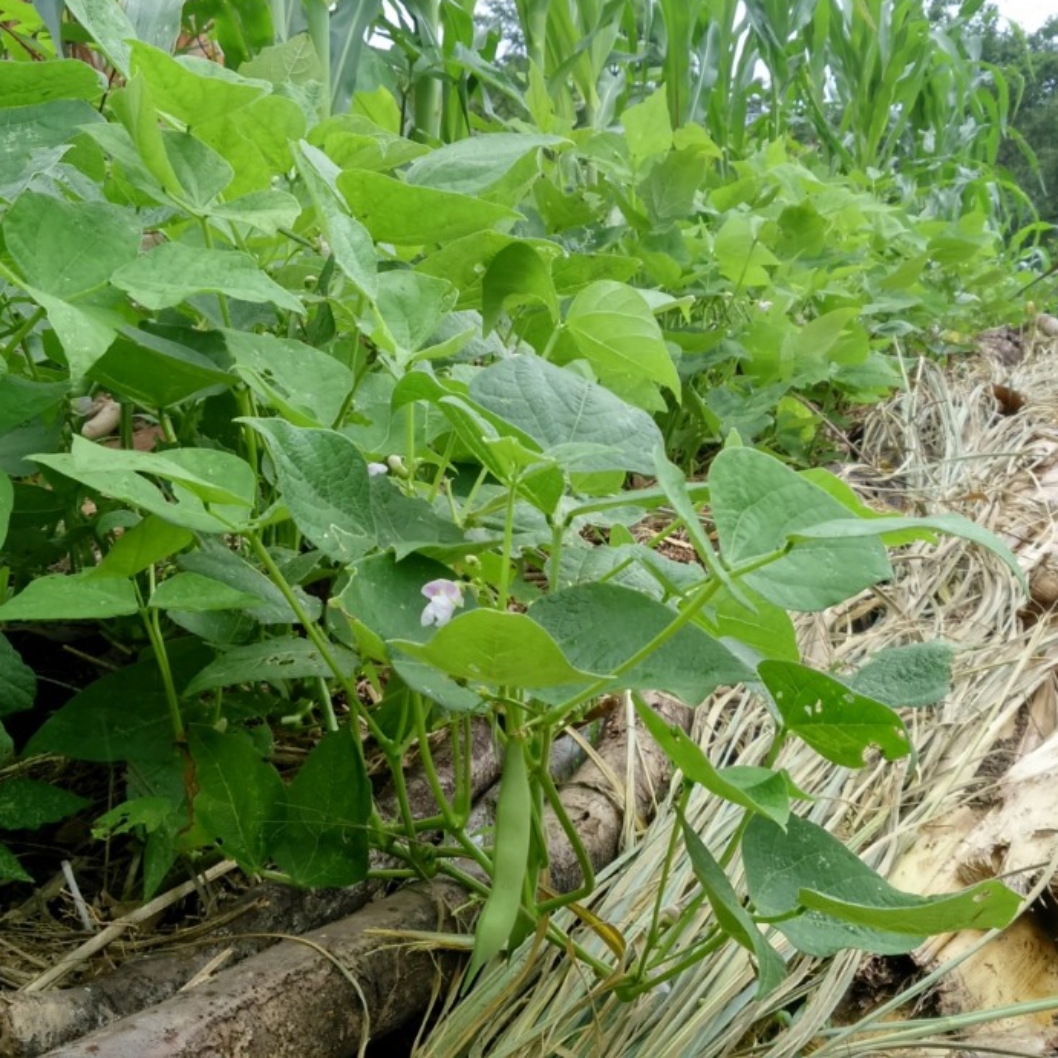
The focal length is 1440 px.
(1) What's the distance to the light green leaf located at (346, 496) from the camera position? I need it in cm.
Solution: Around 61.4 cm.
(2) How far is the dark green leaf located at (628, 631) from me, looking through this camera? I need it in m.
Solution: It's 0.602 m away.
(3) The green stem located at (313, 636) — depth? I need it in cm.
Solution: Looks like 64.5 cm.
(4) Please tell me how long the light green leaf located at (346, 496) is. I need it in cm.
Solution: close to 10.2 cm
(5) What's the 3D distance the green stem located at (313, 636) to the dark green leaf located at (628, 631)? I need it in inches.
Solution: It's about 5.9 in.
